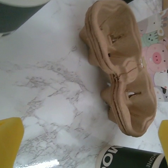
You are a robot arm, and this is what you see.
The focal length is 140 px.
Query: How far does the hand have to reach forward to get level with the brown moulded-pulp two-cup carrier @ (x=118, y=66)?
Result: about 125mm
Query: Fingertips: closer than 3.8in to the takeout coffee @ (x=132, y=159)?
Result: no
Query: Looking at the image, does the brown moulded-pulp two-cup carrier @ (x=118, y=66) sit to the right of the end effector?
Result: yes
